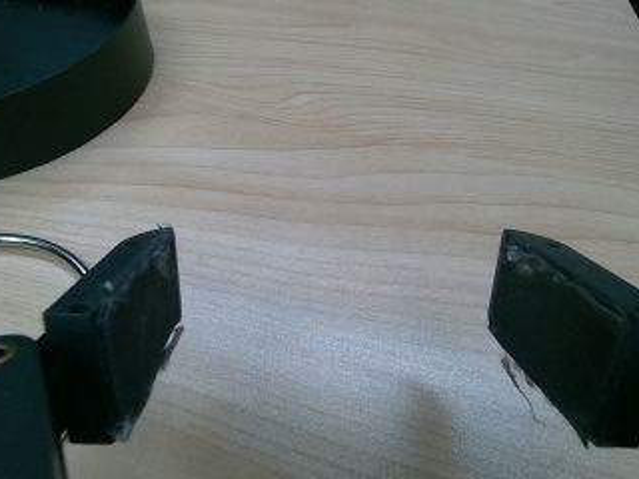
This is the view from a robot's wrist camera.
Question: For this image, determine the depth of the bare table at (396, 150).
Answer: The range from the camera to the bare table at (396, 150) is 181 millimeters.

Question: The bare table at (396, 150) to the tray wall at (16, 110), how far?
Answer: Measured point to point, the bare table at (396, 150) and the tray wall at (16, 110) are 141 millimeters apart.

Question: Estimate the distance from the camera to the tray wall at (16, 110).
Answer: The estimated depth of the tray wall at (16, 110) from the camera is 145 millimeters.

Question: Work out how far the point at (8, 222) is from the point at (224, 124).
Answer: The straight-line distance between the point at (8, 222) and the point at (224, 124) is 89 millimeters.

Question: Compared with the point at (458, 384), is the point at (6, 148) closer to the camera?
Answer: no

